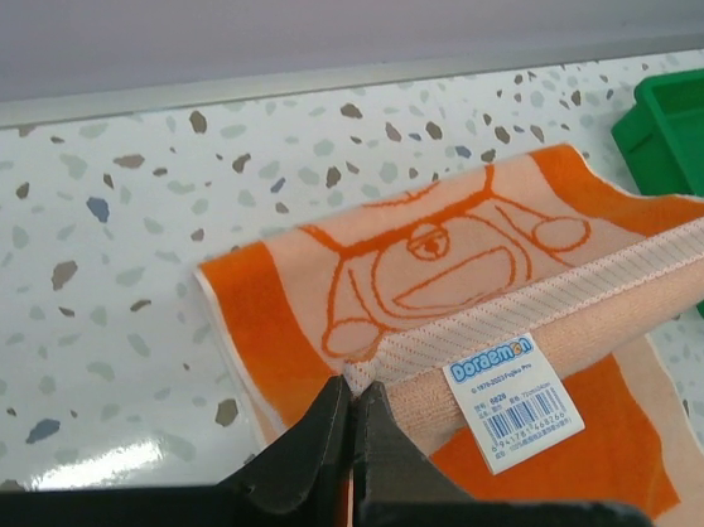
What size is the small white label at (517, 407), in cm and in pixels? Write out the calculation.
Physical size: about 3.5 cm
Endpoints: (488, 349), (539, 450)
Apparent size = sqrt((539 - 488)^2 + (450 - 349)^2) = 113 px
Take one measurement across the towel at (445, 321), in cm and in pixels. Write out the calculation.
Physical size: about 40.7 cm
Endpoints: (201, 267), (664, 370)
Apparent size = sqrt((664 - 201)^2 + (370 - 267)^2) = 474 px
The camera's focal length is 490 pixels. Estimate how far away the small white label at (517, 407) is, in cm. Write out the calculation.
Depth = focal length * physical size / apparent size = 490 * 3.5 / 113 = 15.2 cm
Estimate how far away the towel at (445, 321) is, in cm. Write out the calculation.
Depth = focal length * physical size / apparent size = 490 * 40.7 / 474 = 42.1 cm
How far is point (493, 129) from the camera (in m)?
0.468
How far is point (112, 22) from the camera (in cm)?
34.6
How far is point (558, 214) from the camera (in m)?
0.443
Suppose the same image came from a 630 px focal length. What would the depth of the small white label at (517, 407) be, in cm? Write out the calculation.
Depth = focal length * physical size / apparent size = 630 * 3.5 / 113 = 19.5 cm
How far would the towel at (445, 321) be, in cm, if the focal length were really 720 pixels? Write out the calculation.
Depth = focal length * physical size / apparent size = 720 * 40.7 / 474 = 61.8 cm
